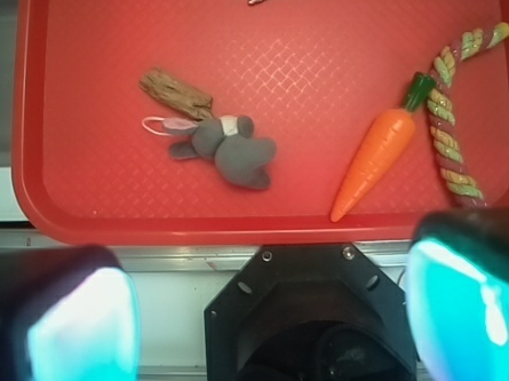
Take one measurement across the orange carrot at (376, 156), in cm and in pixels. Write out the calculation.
True span ~ 12.3 cm
Opposite edges: (342, 216), (424, 74)
Apparent span = sqrt((424 - 342)**2 + (216 - 74)**2) = 164 px
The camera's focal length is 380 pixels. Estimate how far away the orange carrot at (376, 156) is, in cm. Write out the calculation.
Distance = focal length * true span / apparent span = 380 * 12.3 / 164 = 28.5 cm
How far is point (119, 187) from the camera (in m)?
0.294
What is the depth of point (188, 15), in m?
0.304
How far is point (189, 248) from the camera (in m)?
0.292
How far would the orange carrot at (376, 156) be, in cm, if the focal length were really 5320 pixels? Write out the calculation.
Distance = focal length * true span / apparent span = 5320 * 12.3 / 164 = 399.0 cm
